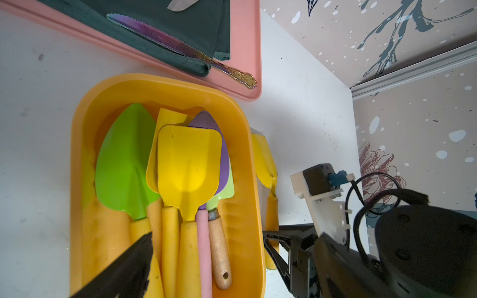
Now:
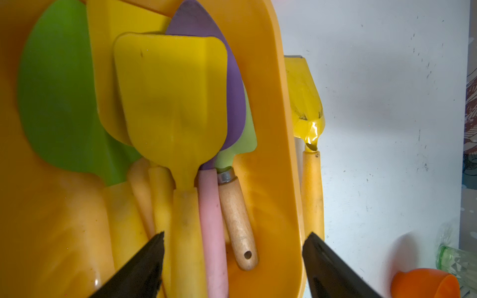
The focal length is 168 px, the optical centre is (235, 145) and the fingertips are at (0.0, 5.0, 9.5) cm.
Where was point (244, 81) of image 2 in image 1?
[229, 154]
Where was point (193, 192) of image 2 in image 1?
[195, 224]
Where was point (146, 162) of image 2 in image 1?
[161, 204]
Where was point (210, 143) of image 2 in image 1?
[206, 191]
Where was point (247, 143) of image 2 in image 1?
[227, 192]
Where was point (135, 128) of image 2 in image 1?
[161, 181]
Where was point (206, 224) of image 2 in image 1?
[201, 249]
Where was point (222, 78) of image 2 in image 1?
[220, 153]
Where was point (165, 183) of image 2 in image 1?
[175, 219]
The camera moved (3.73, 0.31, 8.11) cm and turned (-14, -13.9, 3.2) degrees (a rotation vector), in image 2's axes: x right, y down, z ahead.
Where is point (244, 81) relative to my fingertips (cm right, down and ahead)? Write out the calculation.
Same point in image 1: (229, 154)
Lens distortion: small, but non-square pixels can throw off triangulation
Depth: about 14.1 cm
Right of the camera: about 0.8 cm
Down from the camera: about -5.1 cm
From the fingertips = (right, down, depth) - fingertips = (0.8, -5.1, 14.1) - (0.0, 5.0, 9.5) = (0.8, -10.1, 4.6) cm
Between the fingers? no
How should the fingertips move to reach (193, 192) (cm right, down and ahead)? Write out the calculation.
Same point in image 1: (195, 224)
Lens distortion: small
With the camera's turn undone = (195, 224) rotated by (14, 13.9, -3.2) degrees = (241, 178)
Shift in x = 241 - 193 = 48 px
Pixels from centre = 241 - 235 = 6 px
Depth = (focal length * move right - pixels from centre * move ahead) / shift = (168 * 3.73 - 6 * 8.11) / 48 = (626.64 - 48.66) / 48 = 577.98 / 48 = 12.0 cm
Right of the camera: about -3.0 cm
Down from the camera: about 3.1 cm
From the fingertips = (right, down, depth) - fingertips = (-3.0, 3.1, 12.0) - (0.0, 5.0, 9.5) = (-3.0, -1.9, 2.5) cm
Between the fingers? no
